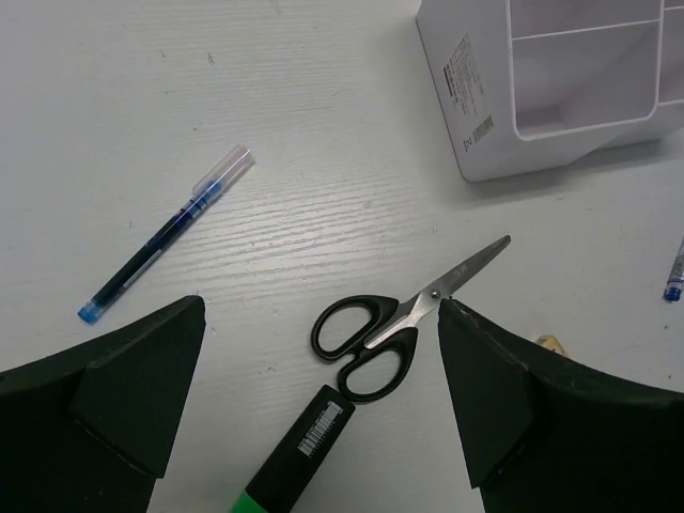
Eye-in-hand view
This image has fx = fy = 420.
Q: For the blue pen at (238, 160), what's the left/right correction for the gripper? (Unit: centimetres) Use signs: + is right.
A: -6
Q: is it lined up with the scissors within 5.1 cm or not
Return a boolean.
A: False
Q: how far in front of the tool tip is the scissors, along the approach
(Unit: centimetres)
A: 5
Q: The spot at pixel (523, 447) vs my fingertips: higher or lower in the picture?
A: Lower
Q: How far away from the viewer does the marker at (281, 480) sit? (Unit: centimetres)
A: 23
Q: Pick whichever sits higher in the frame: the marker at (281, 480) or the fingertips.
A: The fingertips
